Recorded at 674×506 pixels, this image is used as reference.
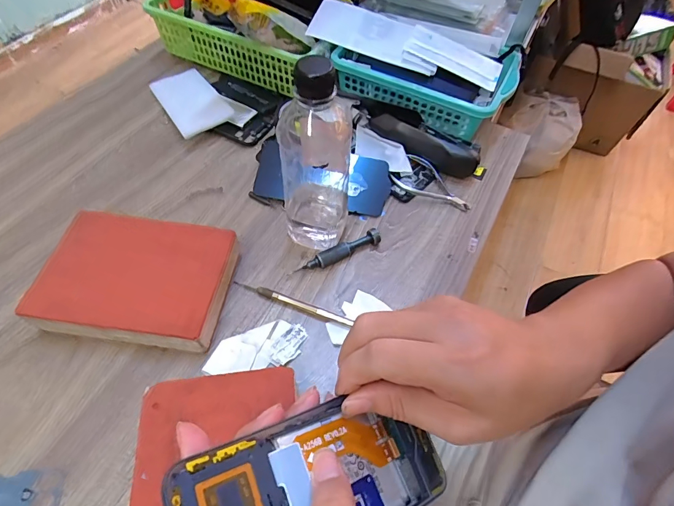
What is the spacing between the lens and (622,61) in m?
1.243

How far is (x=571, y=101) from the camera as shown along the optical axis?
53.65 inches

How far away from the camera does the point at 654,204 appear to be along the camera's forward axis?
1.466 meters

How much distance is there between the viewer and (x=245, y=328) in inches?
14.49

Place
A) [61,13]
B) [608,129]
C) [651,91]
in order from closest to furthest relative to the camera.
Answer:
[651,91] < [608,129] < [61,13]

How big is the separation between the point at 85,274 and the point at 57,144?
0.822ft

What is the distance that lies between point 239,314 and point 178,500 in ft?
0.677

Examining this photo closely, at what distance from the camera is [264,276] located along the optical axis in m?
0.401

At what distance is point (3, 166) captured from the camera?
47.0 cm

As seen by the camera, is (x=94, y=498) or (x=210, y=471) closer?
(x=210, y=471)

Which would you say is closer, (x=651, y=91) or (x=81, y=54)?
(x=651, y=91)

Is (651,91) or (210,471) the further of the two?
(651,91)

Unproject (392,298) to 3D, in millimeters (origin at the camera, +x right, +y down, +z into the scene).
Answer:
(56, 46, 393)

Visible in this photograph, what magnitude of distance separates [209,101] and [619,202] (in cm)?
155.9

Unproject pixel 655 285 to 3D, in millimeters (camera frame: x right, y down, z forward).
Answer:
(281, 29, 343)

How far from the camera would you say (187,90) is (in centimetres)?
53.2

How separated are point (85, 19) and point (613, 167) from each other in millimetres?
2644

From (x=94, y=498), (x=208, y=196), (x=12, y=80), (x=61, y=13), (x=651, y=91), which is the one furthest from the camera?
(x=61, y=13)

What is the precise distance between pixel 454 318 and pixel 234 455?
0.457 ft

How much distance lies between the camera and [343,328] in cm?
36.8

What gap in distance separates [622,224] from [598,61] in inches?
22.54

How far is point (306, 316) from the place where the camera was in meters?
0.378

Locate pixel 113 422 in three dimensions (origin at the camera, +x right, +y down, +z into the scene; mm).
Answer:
(-185, 140, 321)
